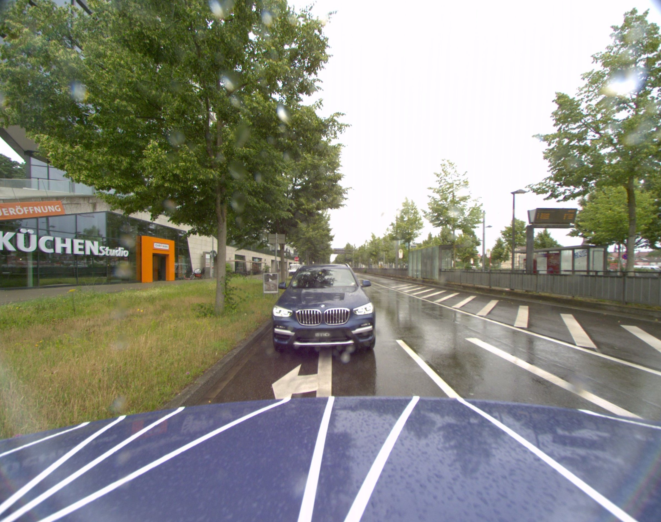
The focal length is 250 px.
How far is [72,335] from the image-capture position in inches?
206

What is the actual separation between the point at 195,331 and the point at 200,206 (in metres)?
3.37

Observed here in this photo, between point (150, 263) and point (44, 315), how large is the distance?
17081 mm

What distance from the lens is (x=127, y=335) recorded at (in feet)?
17.3

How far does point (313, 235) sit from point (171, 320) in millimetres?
27693

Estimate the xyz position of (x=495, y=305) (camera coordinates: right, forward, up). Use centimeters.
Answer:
(669, 1003, -183)

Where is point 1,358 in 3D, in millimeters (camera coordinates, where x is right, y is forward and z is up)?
(-5104, 3857, -1519)

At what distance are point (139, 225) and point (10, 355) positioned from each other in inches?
1588

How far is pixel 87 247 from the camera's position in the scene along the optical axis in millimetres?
16802

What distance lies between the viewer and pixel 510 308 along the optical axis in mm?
9402

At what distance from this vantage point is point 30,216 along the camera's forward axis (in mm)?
13922

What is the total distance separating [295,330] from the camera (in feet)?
12.7

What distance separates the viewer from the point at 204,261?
31.3 metres

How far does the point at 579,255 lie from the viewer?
809 inches

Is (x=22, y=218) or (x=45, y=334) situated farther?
(x=22, y=218)

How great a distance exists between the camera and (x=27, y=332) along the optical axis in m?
5.29

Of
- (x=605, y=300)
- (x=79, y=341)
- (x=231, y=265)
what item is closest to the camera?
(x=79, y=341)

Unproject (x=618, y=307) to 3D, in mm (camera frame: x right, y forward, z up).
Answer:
(8302, 7096, -1351)

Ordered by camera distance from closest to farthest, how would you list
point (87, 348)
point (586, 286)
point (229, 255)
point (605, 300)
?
point (87, 348), point (605, 300), point (586, 286), point (229, 255)

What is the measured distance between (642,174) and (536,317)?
549cm

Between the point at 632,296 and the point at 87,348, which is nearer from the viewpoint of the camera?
the point at 87,348

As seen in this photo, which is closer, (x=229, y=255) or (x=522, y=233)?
(x=522, y=233)

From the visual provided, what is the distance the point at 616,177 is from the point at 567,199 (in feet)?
8.14
